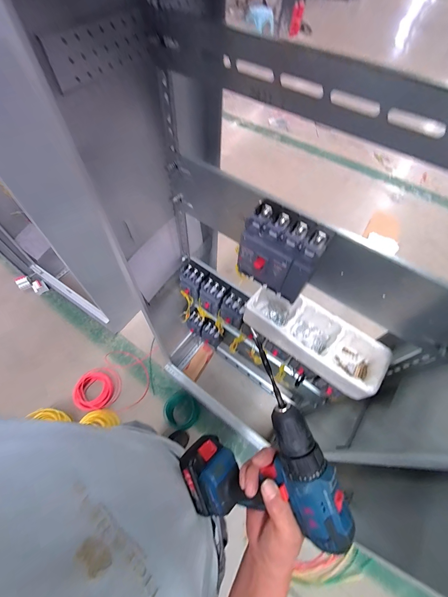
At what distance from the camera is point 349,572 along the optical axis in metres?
1.169

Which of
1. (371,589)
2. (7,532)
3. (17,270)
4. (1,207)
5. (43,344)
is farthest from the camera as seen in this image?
(17,270)

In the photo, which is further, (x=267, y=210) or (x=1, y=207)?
(x=1, y=207)

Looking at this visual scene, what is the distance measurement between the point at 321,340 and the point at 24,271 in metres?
1.913

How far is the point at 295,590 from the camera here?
1.196 metres

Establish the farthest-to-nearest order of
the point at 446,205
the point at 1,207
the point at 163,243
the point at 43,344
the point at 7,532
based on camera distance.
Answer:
the point at 446,205 > the point at 43,344 > the point at 1,207 > the point at 163,243 > the point at 7,532

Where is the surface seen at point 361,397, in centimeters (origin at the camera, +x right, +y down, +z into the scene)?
(31.0, 22.4, 61.0)

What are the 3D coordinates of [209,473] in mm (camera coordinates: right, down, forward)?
(-21, 249, 374)

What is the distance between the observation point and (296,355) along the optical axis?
2.165 feet

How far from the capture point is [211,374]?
1.547m

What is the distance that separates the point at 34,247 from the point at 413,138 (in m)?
1.821

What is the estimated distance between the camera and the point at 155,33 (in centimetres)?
38.5

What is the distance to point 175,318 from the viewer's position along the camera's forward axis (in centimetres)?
112.0

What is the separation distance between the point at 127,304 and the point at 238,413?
90.8 centimetres

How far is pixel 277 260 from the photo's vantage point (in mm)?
473

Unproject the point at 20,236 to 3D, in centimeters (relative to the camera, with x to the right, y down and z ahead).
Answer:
(-114.1, -34.7, 141.0)

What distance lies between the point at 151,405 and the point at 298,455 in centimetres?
131.2

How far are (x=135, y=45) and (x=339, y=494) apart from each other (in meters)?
0.671

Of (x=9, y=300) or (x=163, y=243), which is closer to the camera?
(x=163, y=243)

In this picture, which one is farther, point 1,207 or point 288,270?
point 1,207

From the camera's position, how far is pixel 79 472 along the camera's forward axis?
0.253 meters

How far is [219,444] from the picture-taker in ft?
1.398

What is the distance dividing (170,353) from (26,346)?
1029mm
